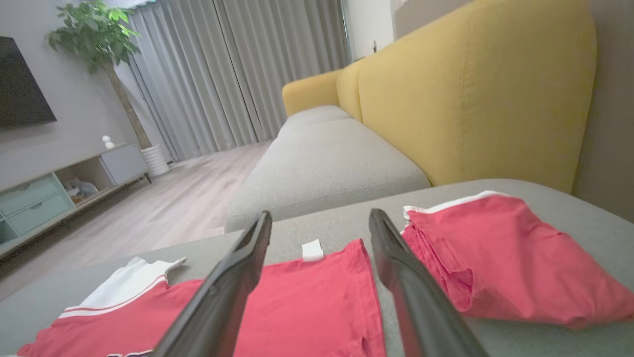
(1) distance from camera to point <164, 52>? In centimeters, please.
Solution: 317 centimeters.
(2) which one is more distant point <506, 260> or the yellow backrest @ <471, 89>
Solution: The yellow backrest @ <471, 89>.
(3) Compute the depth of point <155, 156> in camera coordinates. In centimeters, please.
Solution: 298 centimeters.
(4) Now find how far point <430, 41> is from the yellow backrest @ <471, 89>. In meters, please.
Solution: 0.18 meters.
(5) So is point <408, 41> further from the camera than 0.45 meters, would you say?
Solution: Yes.
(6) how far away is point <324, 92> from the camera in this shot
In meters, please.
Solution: 2.61 meters.
